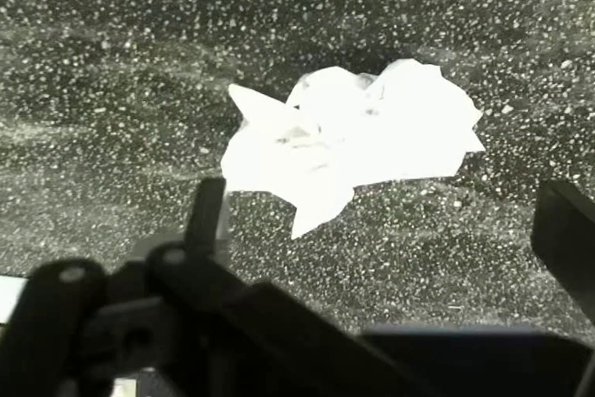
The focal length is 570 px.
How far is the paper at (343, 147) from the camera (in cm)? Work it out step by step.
Physical size ≈ 13.3 cm
Opposite edges: (222, 168), (475, 125)
Apparent size = √((475 − 222)² + (168 − 125)²) = 257 px
Distance from the camera = focal length × physical size / apparent size = 570 × 13.3 / 257 = 29.5 cm
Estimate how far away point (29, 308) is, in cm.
9.7
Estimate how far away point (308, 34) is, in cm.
28.9
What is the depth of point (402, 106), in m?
0.266
